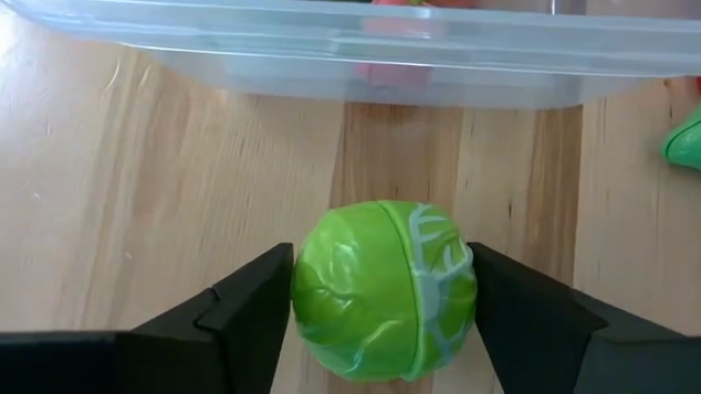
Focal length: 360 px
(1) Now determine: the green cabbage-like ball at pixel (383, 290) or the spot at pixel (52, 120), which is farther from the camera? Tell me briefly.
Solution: The spot at pixel (52, 120) is further.
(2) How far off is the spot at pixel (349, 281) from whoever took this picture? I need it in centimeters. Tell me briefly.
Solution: 8.8 cm or so.
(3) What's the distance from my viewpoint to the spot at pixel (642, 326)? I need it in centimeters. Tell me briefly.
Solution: Around 5.9 cm.
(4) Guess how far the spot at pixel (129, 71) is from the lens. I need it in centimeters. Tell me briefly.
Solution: About 14.7 cm.
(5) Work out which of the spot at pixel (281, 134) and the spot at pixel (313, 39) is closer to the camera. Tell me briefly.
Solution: That's the spot at pixel (313, 39).
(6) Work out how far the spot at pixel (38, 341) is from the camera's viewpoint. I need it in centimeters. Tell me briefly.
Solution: Estimated at 3.5 cm.
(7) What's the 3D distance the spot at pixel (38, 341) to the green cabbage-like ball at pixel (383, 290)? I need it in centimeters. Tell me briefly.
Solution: Roughly 6.6 cm.
